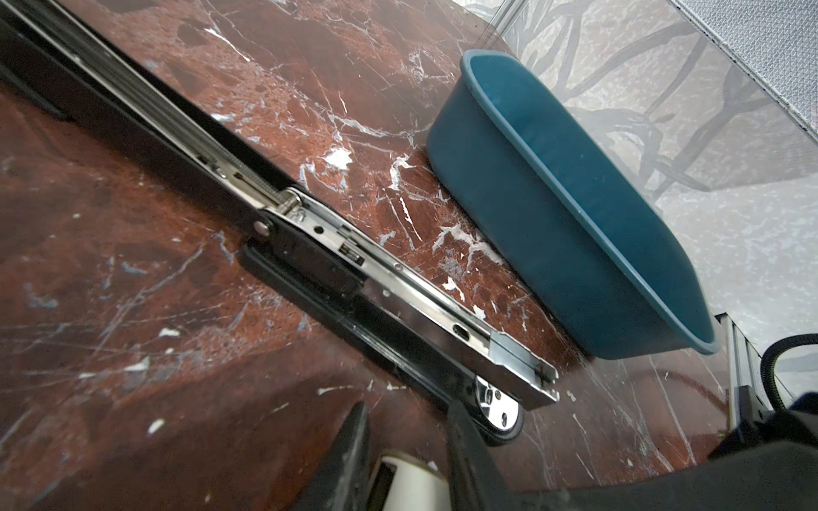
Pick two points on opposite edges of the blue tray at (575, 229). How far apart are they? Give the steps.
Actual size ≈ 20.3 cm
Opposite edges: (453, 90), (677, 348)
Size in the image = √((677 - 453)² + (348 - 90)²) = 342 px
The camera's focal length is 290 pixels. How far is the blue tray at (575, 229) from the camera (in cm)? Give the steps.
Depth = focal length · actual size / size in the image = 290 · 20.3 / 342 = 17.2 cm
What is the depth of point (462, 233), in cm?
20.9
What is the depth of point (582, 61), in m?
0.601
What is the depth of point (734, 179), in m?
0.481
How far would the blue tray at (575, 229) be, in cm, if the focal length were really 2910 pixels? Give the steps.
Depth = focal length · actual size / size in the image = 2910 · 20.3 / 342 = 172.7 cm
